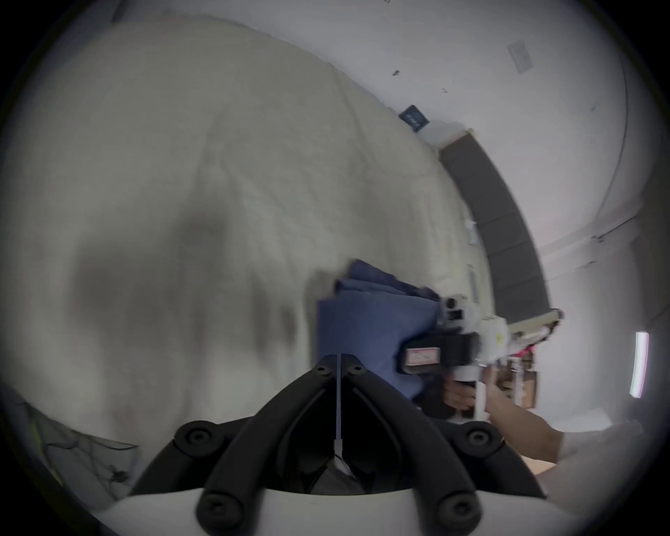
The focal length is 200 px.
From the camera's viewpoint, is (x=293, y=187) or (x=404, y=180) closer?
(x=293, y=187)

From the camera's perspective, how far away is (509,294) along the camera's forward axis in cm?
63.2

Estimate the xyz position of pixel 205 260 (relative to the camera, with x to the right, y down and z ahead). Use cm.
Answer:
(-9.1, -0.6, 12.1)

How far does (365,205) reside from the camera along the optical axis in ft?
0.87

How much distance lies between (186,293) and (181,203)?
2.62 inches

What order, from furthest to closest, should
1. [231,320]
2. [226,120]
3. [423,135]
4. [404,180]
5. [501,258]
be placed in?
1. [423,135]
2. [501,258]
3. [404,180]
4. [226,120]
5. [231,320]

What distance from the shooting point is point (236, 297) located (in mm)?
131

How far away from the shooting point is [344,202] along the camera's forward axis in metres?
0.23

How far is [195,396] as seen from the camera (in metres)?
0.09

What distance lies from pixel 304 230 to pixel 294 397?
148 millimetres

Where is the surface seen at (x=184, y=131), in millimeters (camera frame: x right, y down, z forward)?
(-137, -125, 116)

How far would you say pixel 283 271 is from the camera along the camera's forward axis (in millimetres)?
162

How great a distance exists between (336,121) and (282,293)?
31.3cm

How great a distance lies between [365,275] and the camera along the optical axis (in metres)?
0.22

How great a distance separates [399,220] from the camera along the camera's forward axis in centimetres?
32.2

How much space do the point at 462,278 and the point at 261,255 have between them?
595 mm

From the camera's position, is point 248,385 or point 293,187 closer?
point 248,385

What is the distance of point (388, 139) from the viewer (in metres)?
0.44

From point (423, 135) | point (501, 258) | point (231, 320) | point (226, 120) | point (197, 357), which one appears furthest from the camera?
point (423, 135)

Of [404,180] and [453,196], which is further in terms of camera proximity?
[453,196]

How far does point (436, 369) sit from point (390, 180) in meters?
0.33

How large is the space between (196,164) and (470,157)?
1.26m

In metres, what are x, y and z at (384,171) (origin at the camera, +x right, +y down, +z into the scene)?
(0.093, -0.185, 0.342)
